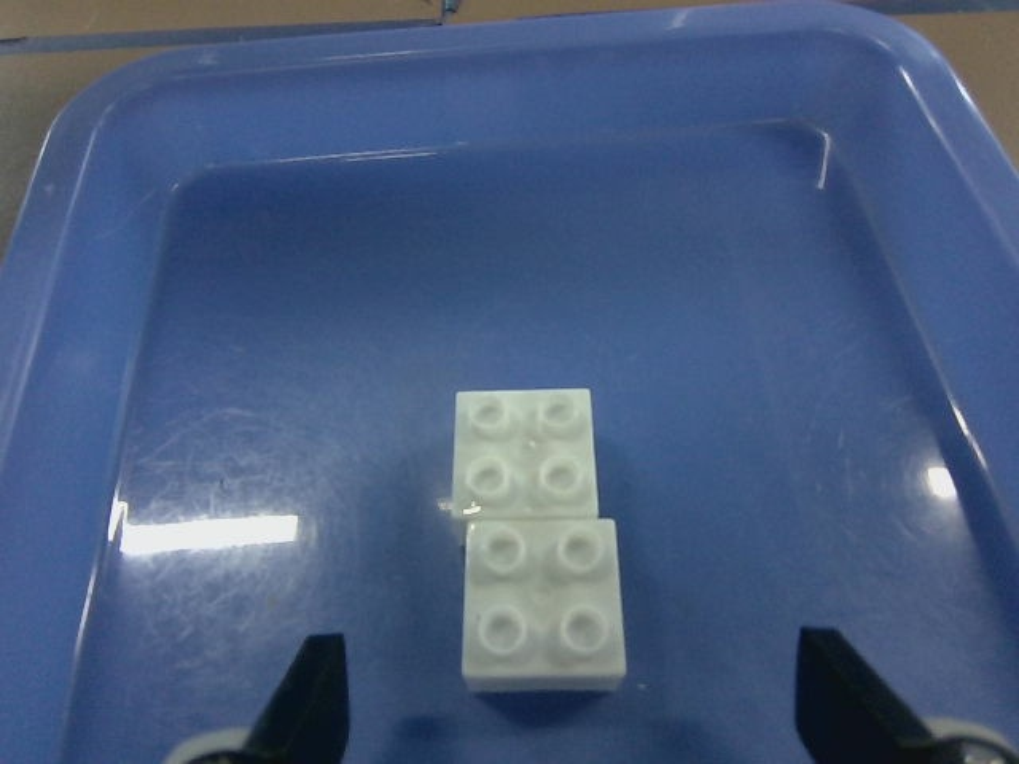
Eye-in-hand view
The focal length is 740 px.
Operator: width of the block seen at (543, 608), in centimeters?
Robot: 3.2 cm
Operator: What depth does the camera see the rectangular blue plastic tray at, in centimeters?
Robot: 22.9 cm
